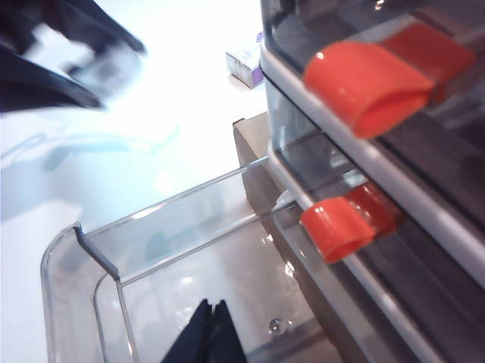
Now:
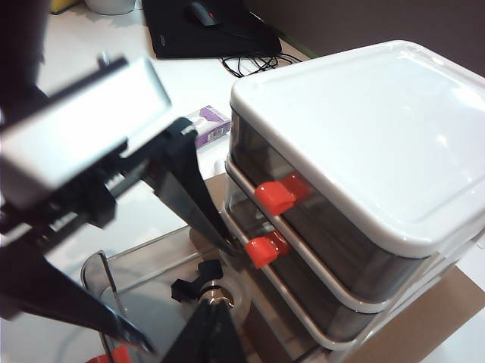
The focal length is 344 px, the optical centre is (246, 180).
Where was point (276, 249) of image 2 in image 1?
[370, 222]
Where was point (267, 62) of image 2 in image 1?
out of view
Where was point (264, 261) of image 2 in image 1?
[346, 248]
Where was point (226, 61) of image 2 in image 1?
out of view
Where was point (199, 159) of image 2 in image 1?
[259, 97]
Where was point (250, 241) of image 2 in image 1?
[314, 206]
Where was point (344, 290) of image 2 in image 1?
out of view
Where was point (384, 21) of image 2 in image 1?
out of view
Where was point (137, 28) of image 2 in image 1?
out of view
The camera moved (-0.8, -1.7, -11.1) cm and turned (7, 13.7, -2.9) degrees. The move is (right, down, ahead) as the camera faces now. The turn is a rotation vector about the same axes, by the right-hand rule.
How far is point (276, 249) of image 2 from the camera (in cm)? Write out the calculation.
In image 1: (370, 222)
Lens distortion: small
Without the rotation = (370, 222) rotated by (-7, -13.7, 2.9) degrees = (281, 266)
Disparity in y = 266 - 249 = 17 px
Pixels from centre = 266 - 180 = 86 px
Depth = (focal length * move down - pixels from centre * move ahead) / disparity = (344 * (-1.7) - 86 * (-11.1)) / 17 = (-584.8 - (-954.6)) / 17 = 369.8 / 17 = 21.8 cm
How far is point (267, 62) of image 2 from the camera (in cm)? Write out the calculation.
In image 1: out of view, so can't triangulate
Estimated depth ≈ 74.4 cm
